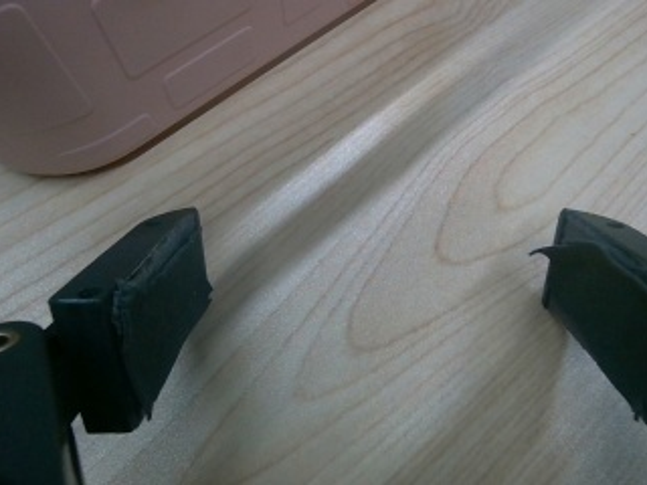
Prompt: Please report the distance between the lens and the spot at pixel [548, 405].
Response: 9.0 centimetres.

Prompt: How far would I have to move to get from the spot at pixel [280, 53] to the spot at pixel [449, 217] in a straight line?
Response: 6.8 centimetres.

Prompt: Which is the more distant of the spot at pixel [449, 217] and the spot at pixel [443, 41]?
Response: The spot at pixel [443, 41].

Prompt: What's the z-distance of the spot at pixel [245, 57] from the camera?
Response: 11.9 centimetres.

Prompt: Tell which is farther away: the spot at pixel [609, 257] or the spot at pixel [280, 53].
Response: The spot at pixel [280, 53].

